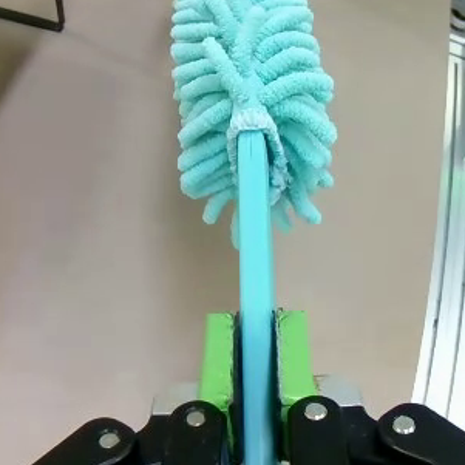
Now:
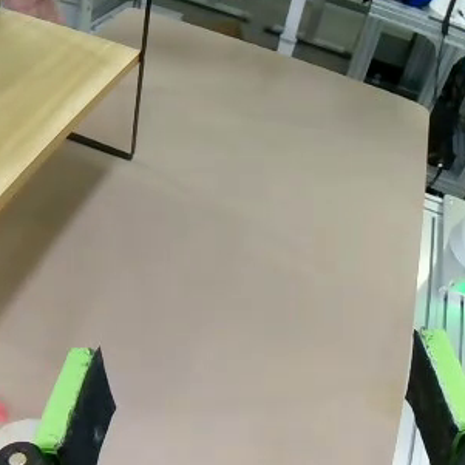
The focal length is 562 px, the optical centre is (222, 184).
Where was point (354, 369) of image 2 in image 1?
[359, 310]
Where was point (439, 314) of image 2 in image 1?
[464, 189]
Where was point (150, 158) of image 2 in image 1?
[84, 26]
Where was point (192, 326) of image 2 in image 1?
[145, 267]
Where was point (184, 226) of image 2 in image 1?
[132, 119]
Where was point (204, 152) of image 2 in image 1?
[159, 8]
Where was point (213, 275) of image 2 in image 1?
[172, 188]
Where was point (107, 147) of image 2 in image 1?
[28, 17]
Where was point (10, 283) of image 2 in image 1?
out of view
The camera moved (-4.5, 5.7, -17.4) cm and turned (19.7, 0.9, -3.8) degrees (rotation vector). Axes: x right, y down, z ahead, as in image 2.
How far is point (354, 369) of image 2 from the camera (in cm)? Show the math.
In image 1: (359, 310)
Lens distortion: too large to triangulate
Depth ≈ 55.0 cm
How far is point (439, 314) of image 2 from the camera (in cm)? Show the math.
In image 1: (464, 189)
Lens distortion: too large to triangulate
Depth ≈ 80.6 cm
